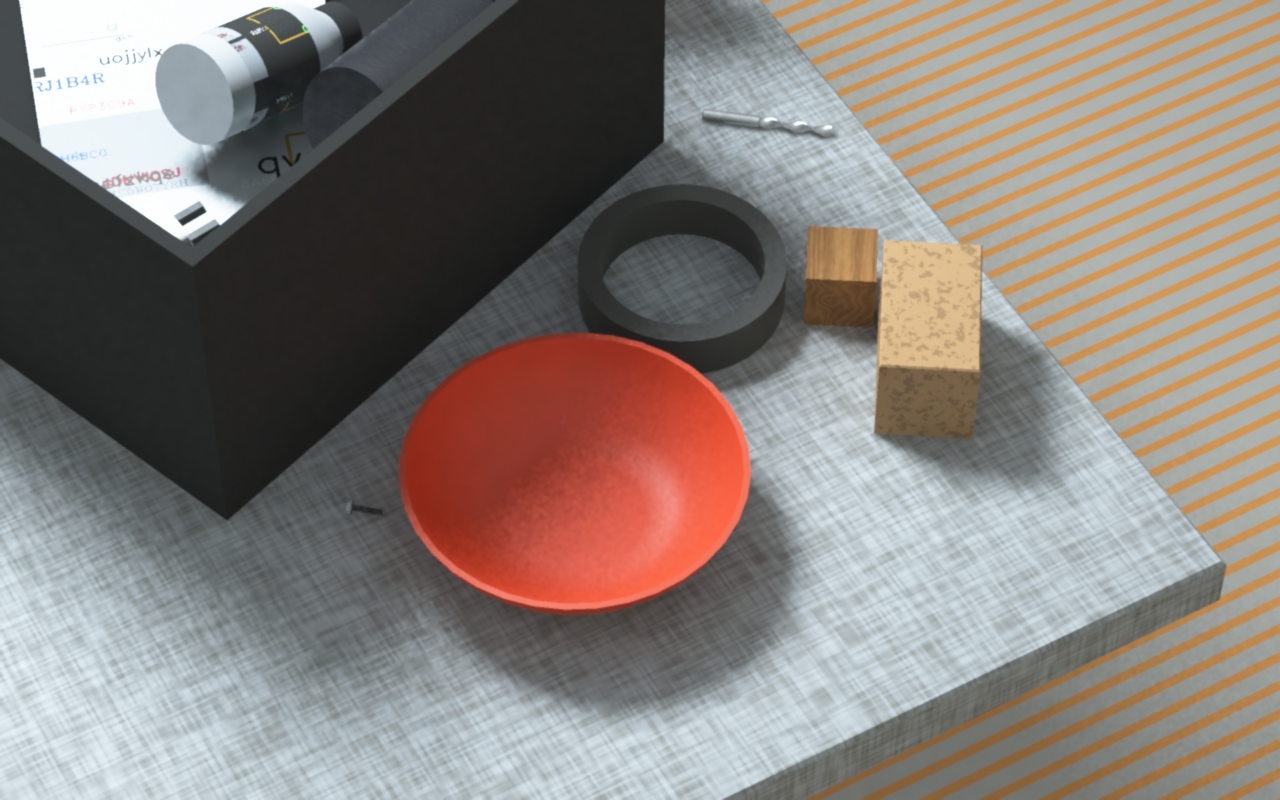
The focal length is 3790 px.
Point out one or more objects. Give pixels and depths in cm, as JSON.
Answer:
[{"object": "bowl", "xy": [574, 473], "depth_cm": 168.3}]

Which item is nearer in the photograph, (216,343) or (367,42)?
(216,343)

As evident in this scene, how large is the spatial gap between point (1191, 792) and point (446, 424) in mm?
820

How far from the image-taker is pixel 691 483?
1671 mm

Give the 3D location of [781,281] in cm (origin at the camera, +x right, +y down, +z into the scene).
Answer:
(6.5, -5.4, 172.8)

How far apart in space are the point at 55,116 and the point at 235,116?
113mm

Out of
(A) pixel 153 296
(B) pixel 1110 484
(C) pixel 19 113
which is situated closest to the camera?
(A) pixel 153 296

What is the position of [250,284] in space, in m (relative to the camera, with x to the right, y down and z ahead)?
(-0.163, -0.048, 1.582)

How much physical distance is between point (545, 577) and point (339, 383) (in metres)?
0.13

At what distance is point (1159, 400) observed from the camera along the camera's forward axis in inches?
99.71

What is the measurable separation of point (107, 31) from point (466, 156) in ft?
0.81

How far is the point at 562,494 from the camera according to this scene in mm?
1675

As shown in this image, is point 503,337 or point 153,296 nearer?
point 153,296

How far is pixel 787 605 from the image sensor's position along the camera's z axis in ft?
5.39

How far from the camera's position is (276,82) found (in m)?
1.74

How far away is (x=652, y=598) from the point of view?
63.25 inches

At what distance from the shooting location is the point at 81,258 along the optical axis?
1.60 metres

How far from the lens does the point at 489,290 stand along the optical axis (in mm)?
1754
